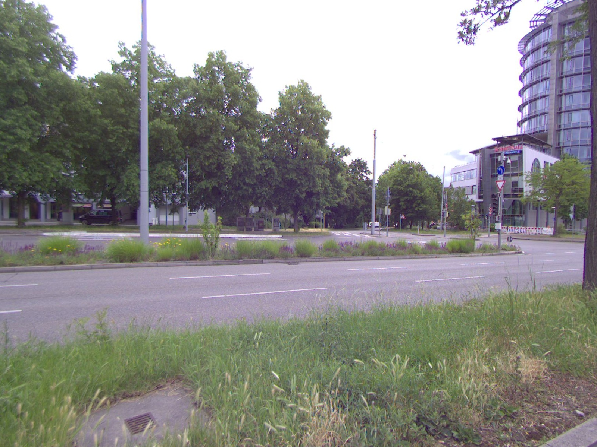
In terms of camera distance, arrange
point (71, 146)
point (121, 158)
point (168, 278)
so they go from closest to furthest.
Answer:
point (168, 278) < point (71, 146) < point (121, 158)

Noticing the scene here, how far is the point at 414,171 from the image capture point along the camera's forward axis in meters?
64.4

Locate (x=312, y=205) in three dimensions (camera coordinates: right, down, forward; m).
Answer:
(1.39, -1.69, 36.56)

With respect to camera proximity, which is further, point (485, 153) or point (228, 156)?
point (485, 153)

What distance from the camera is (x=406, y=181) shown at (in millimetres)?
65267

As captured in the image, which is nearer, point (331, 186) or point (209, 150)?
point (209, 150)

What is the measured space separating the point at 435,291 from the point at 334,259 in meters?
7.37

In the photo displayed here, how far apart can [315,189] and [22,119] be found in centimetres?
2343

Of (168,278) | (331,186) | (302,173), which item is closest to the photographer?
(168,278)

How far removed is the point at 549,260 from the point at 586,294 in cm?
1264

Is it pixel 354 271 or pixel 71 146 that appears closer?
pixel 354 271

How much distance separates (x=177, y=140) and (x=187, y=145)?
1.42 m

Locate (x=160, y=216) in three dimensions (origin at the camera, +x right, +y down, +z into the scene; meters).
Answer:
(-19.04, -0.97, 50.67)

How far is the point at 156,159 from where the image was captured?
31.1m

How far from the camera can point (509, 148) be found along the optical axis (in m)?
64.6

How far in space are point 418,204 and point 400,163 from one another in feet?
27.9

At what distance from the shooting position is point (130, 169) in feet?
93.3

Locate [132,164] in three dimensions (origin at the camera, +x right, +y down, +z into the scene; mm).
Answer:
(-12983, -4413, 28764)

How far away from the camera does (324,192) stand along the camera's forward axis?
36.8m

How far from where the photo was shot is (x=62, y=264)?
37.6ft

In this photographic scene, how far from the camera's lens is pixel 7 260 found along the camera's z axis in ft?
36.5

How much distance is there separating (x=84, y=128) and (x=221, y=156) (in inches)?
404

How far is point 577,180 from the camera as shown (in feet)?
144
